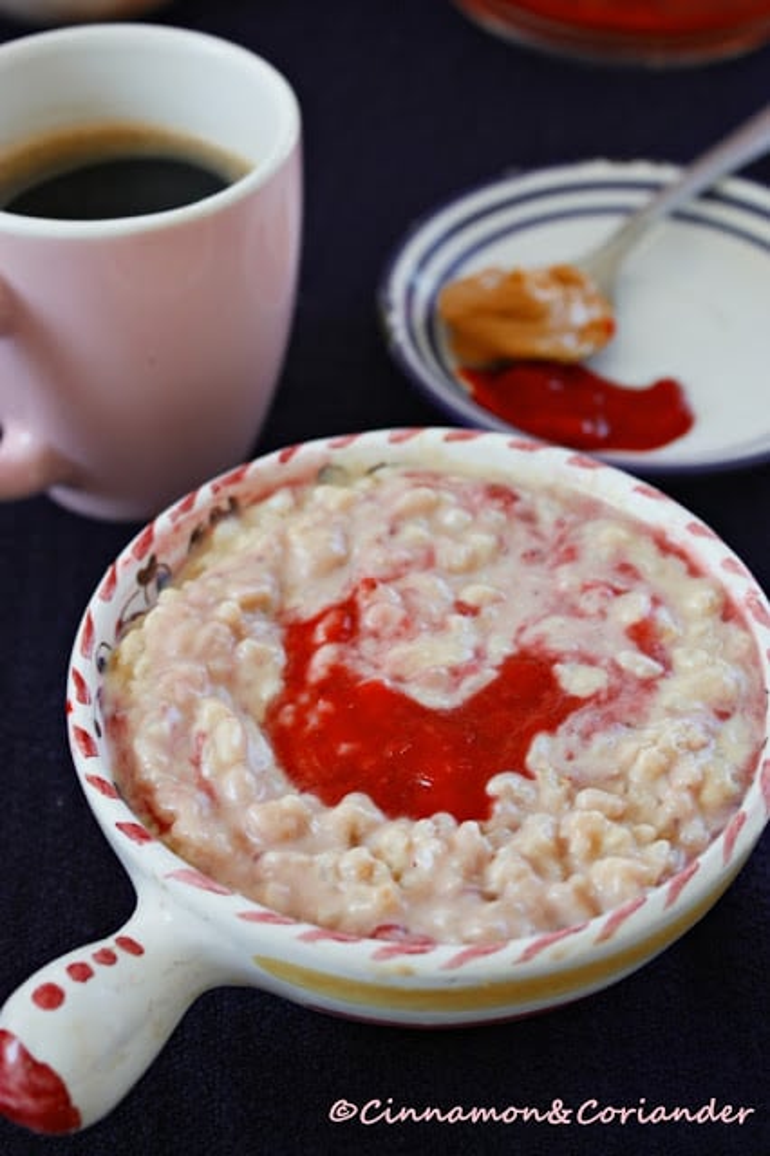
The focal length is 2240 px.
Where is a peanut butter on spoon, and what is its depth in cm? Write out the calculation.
Pixel: (525, 315)
Edges: (440, 315), (613, 316)
Apparent size = √((613 - 440)² + (316 - 315)²) = 173 px
True size ≈ 4.6 cm
Distance from the camera = focal length × true size / apparent size = 2240 × 4.6 / 173 = 59.6 cm
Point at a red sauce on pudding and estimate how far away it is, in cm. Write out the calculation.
Pixel: (403, 732)
Edges: (266, 717), (555, 728)
Apparent size = √((555 - 266)² + (728 - 717)²) = 289 px
True size ≈ 5.9 cm
Distance from the camera = focal length × true size / apparent size = 2240 × 5.9 / 289 = 45.7 cm
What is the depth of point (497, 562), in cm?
49.2
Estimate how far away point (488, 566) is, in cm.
49.2
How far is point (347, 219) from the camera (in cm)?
65.2
